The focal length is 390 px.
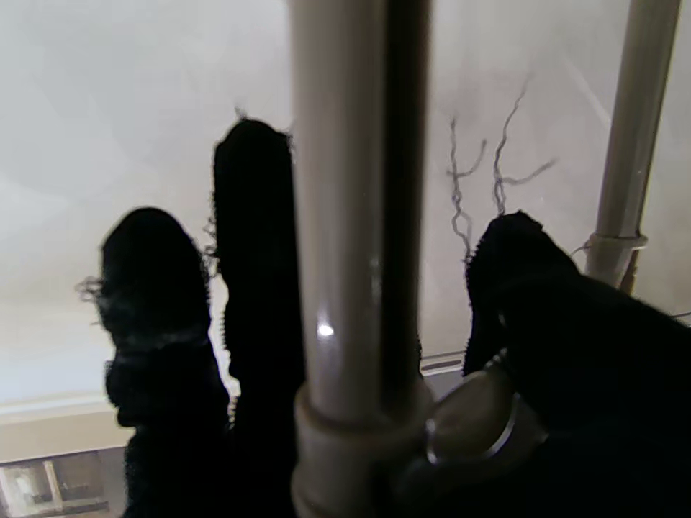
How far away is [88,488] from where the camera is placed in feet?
0.88

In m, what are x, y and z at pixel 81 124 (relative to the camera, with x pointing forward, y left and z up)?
(0.222, 0.150, 0.077)

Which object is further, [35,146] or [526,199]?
[526,199]

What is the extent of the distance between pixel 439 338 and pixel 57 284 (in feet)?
0.91

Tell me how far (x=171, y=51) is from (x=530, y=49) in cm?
26.0

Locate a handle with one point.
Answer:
(353,252)

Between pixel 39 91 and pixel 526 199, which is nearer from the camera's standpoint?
pixel 39 91

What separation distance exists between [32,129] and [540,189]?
356 mm

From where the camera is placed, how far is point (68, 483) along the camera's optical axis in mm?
263

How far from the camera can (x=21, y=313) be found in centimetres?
23.2

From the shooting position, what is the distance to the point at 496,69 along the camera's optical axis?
303 mm

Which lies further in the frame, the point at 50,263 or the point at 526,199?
the point at 526,199

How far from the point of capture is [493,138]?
31.1 cm

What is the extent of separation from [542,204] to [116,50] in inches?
12.75

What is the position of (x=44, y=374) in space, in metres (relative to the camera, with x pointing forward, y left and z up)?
(0.243, 0.191, -0.073)

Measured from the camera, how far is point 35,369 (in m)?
0.24

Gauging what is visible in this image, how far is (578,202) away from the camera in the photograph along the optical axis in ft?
1.12

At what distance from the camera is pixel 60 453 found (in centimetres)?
25.6
